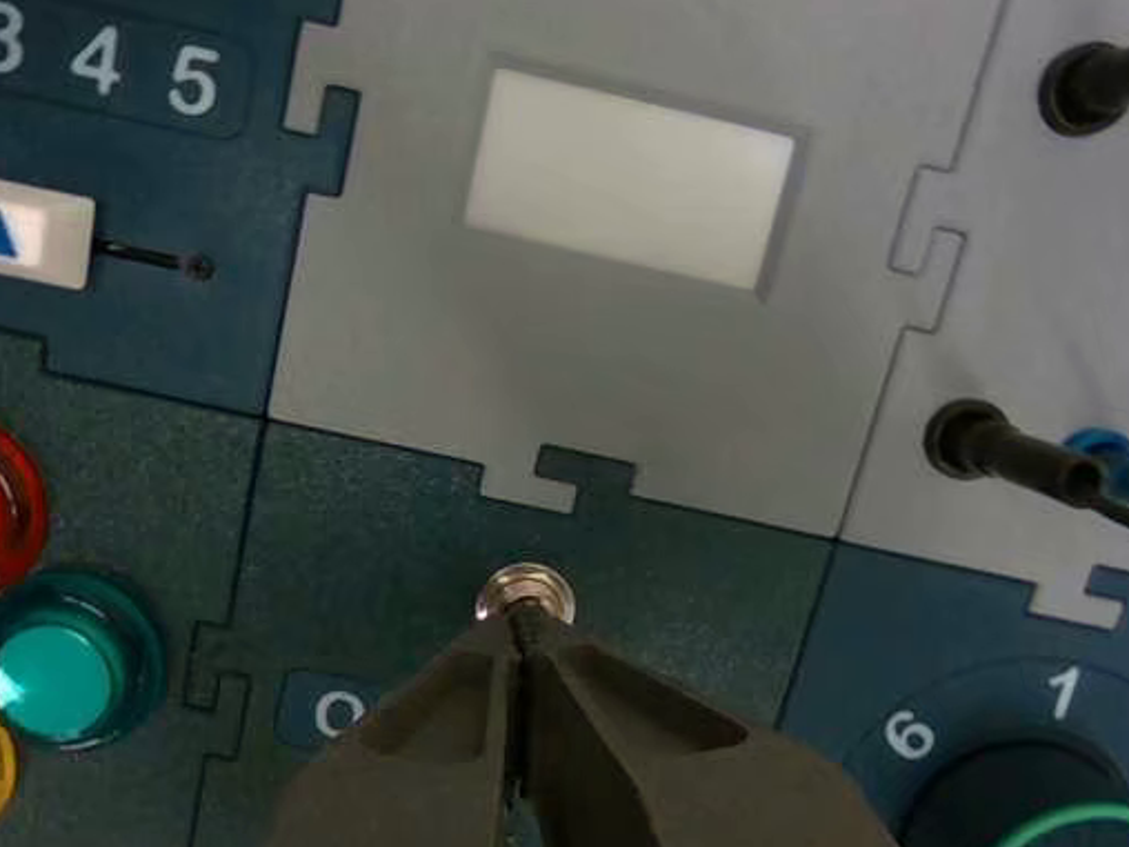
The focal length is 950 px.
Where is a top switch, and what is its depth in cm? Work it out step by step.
Pixel: (21, 232)
Opposite edges: (12, 275), (30, 188)
Apparent size = √((30 − 12)² + (275 − 188)²) = 89 px
Real size ≈ 1.3 cm
Distance = focal length × real size ÷ apparent size = 950 × 1.3 ÷ 89 = 13.9 cm
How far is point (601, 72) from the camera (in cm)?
14.8
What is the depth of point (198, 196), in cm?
15.1
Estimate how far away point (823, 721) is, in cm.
17.1
